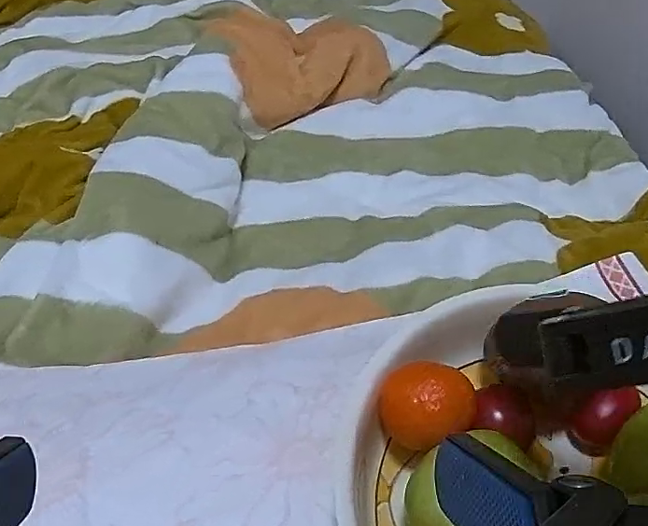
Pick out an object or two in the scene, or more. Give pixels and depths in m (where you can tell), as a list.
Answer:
- green apple (441,524)
- pale cloth (198,459): 0.262 m
- orange mandarin (427,405): 0.247 m

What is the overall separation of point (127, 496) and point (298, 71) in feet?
2.024

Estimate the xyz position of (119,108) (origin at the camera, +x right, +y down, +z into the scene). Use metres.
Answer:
(-0.216, -0.167, 0.713)

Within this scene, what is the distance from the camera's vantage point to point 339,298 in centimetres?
53.7

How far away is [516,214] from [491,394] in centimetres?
39.9

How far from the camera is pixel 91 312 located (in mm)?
488

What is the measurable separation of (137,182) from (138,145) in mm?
62

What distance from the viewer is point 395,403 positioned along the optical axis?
252 millimetres

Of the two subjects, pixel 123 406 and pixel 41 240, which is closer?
pixel 123 406

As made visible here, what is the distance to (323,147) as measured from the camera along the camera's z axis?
2.418 feet

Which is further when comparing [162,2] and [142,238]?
[162,2]

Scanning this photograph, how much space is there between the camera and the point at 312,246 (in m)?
0.625

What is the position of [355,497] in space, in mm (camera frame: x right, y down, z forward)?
(12, 79, 228)

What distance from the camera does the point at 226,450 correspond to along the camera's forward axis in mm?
266

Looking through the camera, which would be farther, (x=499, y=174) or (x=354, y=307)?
(x=499, y=174)

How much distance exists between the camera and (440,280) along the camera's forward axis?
1.794ft

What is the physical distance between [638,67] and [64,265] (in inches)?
34.43

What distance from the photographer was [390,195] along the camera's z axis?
2.275ft
